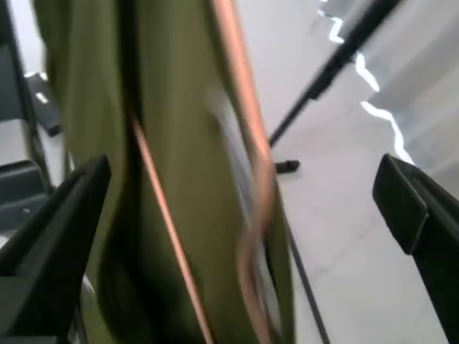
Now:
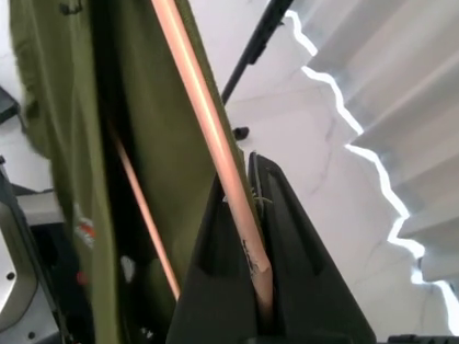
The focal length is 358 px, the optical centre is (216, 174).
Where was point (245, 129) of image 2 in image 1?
[296, 163]
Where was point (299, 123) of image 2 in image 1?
[354, 161]
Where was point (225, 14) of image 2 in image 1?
[285, 43]
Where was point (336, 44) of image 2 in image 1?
[401, 82]
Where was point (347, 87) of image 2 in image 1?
[410, 128]
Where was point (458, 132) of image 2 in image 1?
out of view
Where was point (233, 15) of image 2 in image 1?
[294, 45]
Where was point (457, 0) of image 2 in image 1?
out of view
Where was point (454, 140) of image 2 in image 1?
out of view
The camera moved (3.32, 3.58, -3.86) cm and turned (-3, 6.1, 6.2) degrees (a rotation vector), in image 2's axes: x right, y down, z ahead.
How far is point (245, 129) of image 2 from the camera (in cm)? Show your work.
Same point in image 1: (296, 163)
Lens distortion: small
Without the rotation = (296, 163) rotated by (3, -6.1, -6.2) degrees = (254, 138)
Parallax in x = 254 - 245 = 9 px, too small to triangulate
Depth ≈ 132.2 cm
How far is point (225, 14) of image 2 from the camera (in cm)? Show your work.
Same point in image 1: (285, 43)
Lens distortion: small
Without the rotation = (285, 43) rotated by (3, -6.1, -6.2) degrees = (232, 18)
Parallax in x = 232 - 225 = 7 px, too small to triangulate
Depth ≈ 157.9 cm
